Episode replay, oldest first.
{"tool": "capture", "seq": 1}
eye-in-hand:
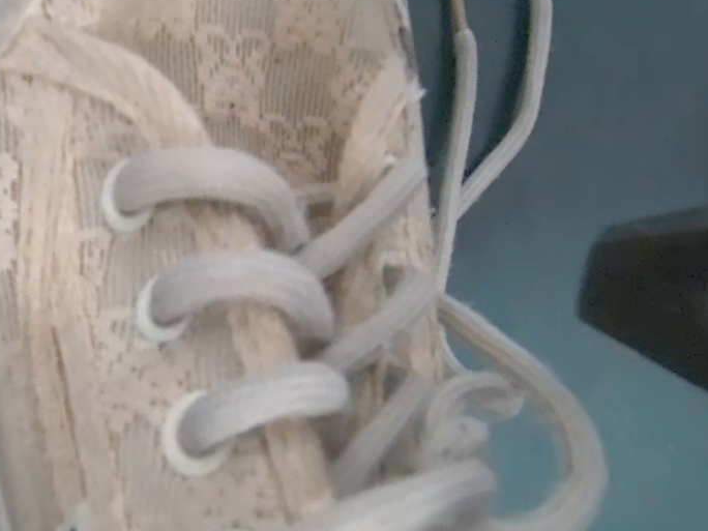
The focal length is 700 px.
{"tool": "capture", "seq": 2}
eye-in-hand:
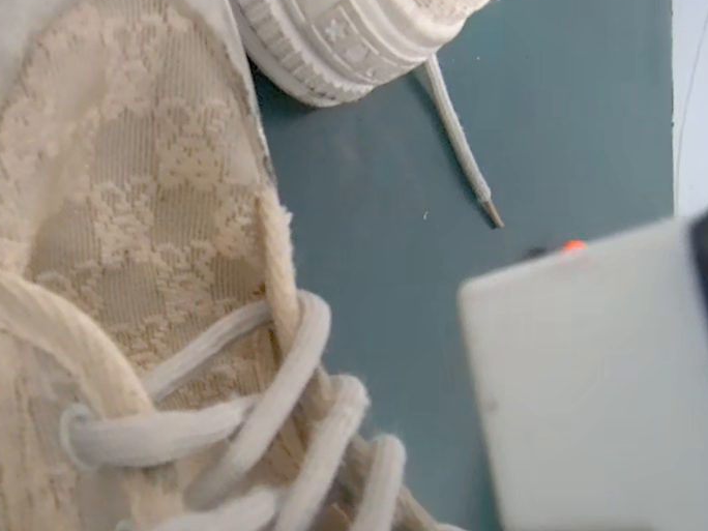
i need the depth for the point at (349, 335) about 23.2 cm
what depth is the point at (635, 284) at about 7.2 cm
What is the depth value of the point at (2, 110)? about 10.4 cm
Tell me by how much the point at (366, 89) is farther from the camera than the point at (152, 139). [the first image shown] about 2.7 cm
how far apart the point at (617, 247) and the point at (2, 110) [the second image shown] about 8.6 cm
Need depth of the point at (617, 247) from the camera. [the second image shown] about 7.3 cm
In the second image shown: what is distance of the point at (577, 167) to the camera about 41.6 cm
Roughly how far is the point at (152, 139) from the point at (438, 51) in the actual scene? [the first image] about 11.5 cm
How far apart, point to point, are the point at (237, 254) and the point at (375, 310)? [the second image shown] about 12.2 cm
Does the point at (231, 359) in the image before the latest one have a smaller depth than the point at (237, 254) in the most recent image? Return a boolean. true
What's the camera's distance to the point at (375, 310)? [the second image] about 24.7 cm
